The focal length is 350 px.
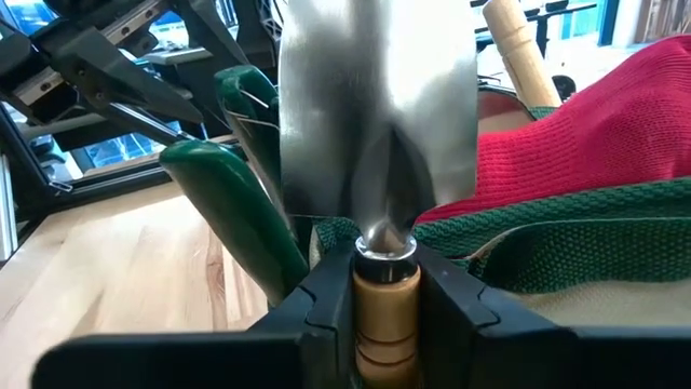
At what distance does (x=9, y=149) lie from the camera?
1.412 ft

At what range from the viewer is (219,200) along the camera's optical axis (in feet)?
0.295

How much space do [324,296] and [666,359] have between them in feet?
0.167

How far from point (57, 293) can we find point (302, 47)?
34.2 cm

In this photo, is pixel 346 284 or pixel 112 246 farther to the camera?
pixel 112 246

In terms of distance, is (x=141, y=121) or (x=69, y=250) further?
(x=69, y=250)

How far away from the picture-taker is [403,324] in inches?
3.23

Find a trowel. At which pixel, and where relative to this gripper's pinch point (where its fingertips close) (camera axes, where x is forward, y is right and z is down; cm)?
[377, 108], offset (-3.4, -0.5, -3.7)

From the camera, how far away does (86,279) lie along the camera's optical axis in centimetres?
30.4

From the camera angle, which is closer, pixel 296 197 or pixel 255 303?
pixel 296 197

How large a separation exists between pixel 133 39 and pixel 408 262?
0.870 ft

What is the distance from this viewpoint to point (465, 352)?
61 millimetres

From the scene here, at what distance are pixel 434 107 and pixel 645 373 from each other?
58 millimetres

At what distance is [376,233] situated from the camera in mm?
82

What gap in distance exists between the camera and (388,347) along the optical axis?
0.272ft

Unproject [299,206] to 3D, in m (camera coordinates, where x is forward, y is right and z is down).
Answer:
(0.083, -0.012, 0.003)

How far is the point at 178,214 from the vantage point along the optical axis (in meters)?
0.384

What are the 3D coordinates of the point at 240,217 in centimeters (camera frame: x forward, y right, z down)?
(9.3, -3.0, 0.6)
